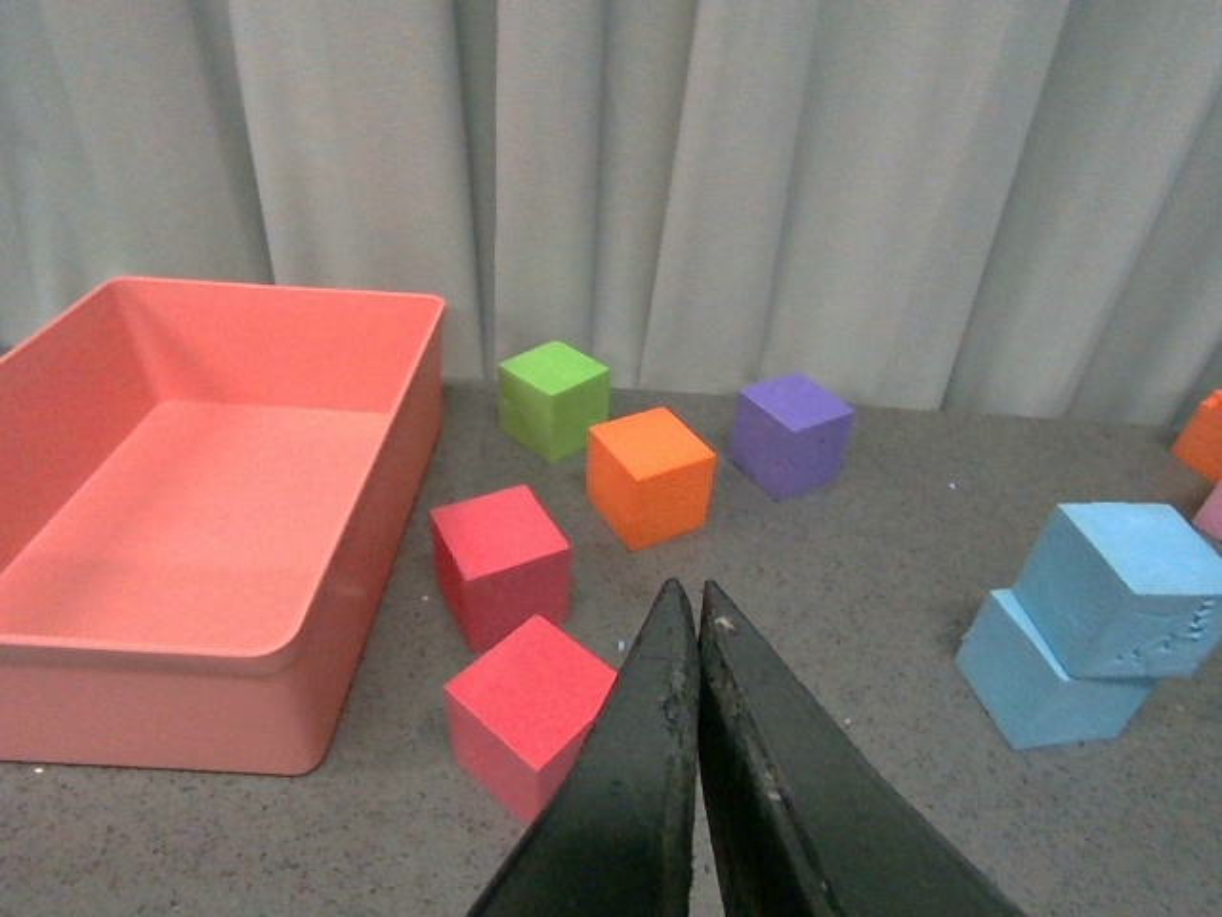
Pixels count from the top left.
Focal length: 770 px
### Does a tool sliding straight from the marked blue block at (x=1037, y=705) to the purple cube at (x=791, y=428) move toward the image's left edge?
yes

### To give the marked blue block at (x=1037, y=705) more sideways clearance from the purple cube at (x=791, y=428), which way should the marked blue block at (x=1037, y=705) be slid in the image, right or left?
right

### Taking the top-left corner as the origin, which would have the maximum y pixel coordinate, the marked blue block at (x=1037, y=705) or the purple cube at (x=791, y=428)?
the marked blue block

